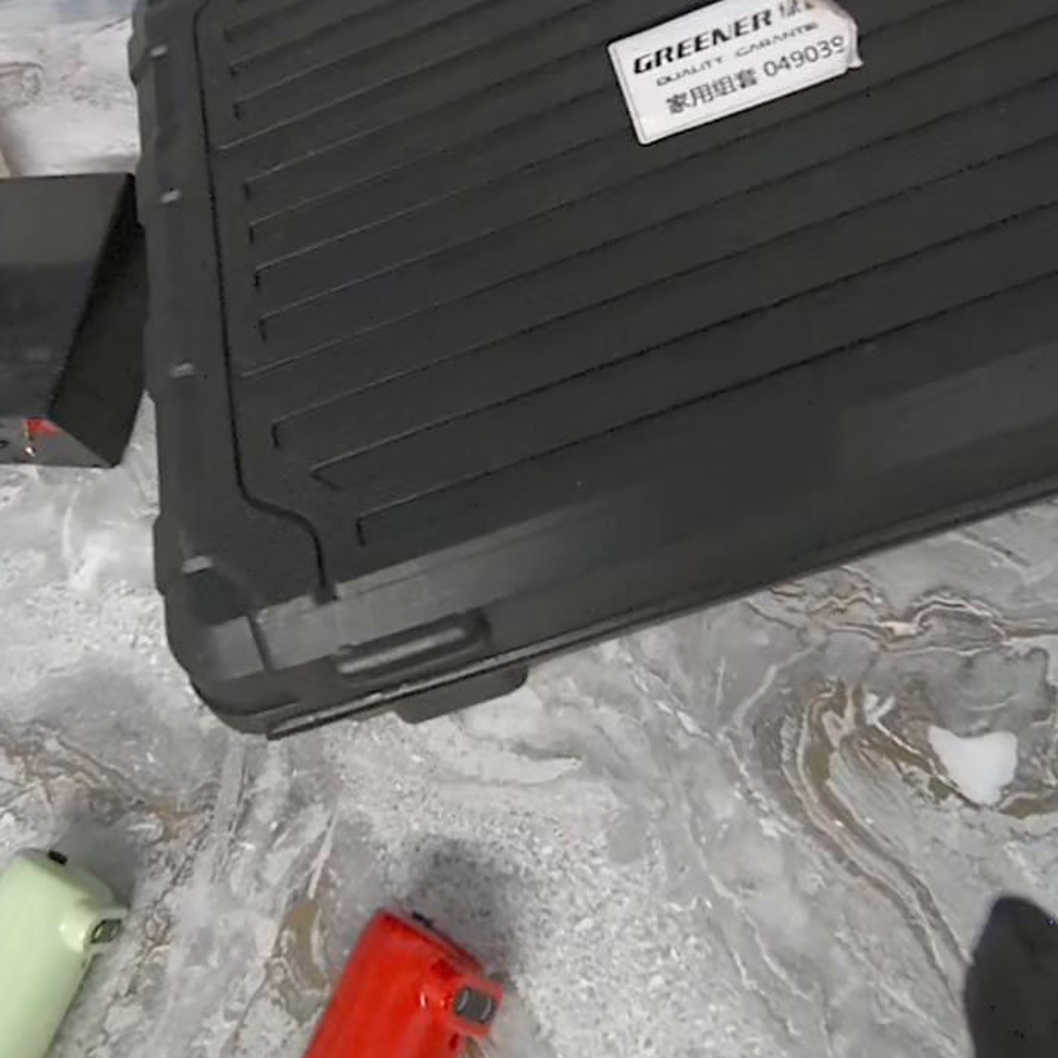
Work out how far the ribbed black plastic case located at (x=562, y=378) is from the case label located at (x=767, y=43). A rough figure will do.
11 centimeters.
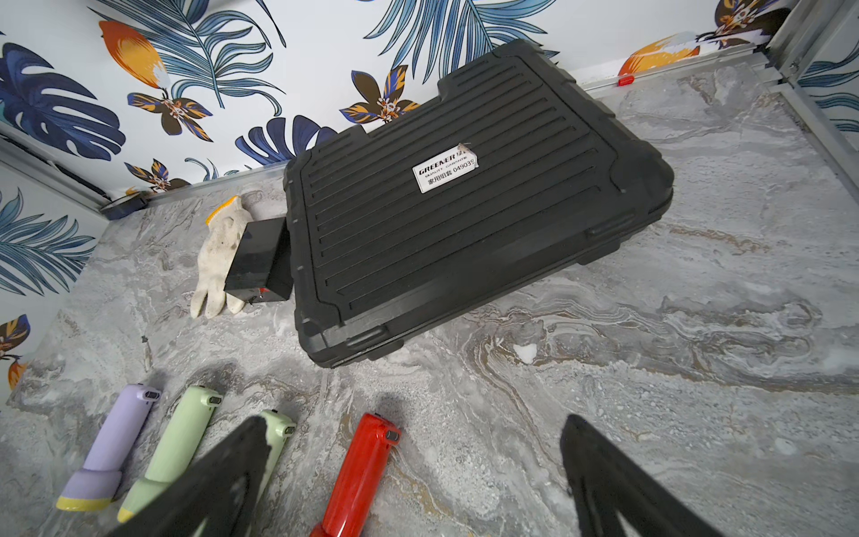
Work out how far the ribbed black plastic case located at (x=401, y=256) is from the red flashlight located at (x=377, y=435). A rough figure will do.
15 centimeters.
